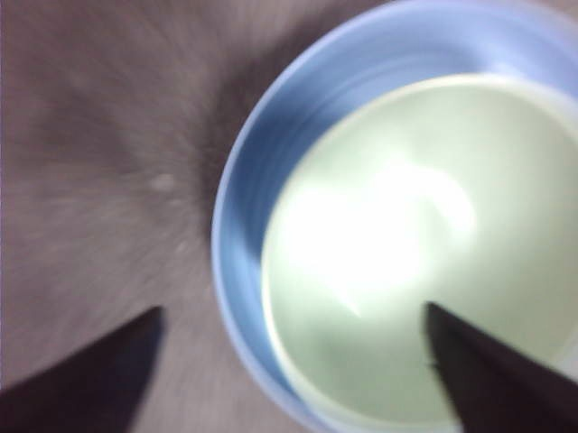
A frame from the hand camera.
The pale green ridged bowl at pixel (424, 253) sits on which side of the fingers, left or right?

right

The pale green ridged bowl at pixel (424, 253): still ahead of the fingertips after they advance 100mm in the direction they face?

no

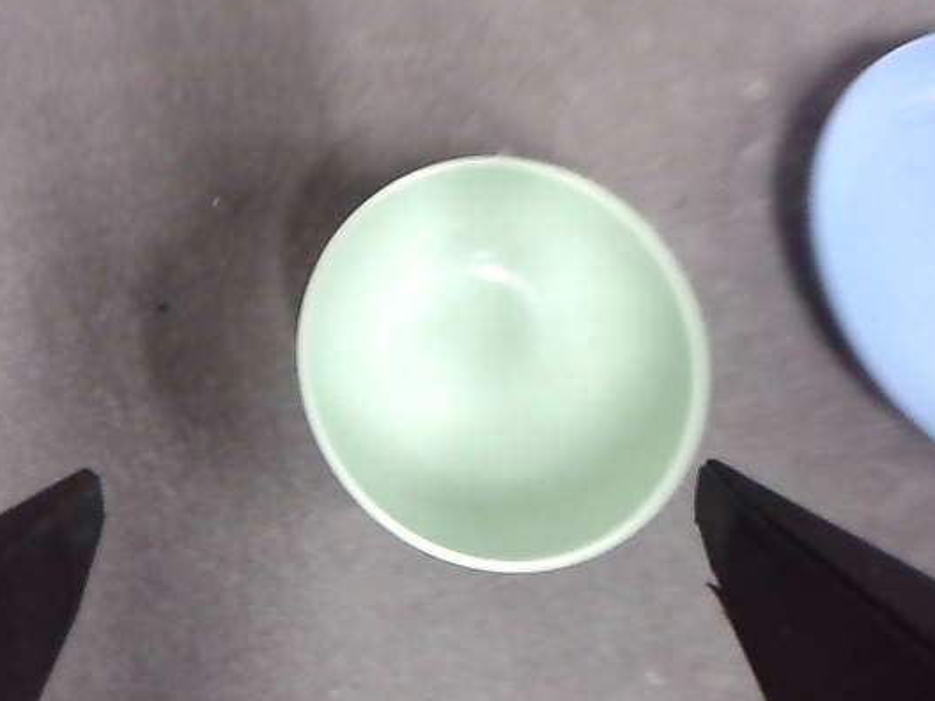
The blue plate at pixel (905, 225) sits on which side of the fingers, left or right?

right

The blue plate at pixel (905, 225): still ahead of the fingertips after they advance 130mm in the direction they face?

yes

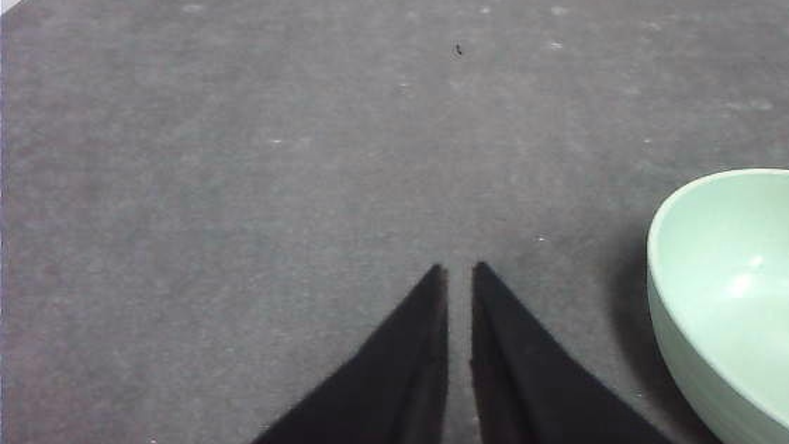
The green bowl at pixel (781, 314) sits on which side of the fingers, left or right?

right

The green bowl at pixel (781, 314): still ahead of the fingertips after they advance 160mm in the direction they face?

no

